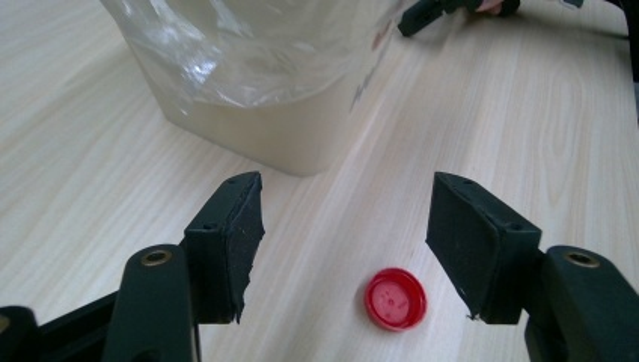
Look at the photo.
Query: Edge to edge, how wide is the red cap?
Result: About 0.034m.
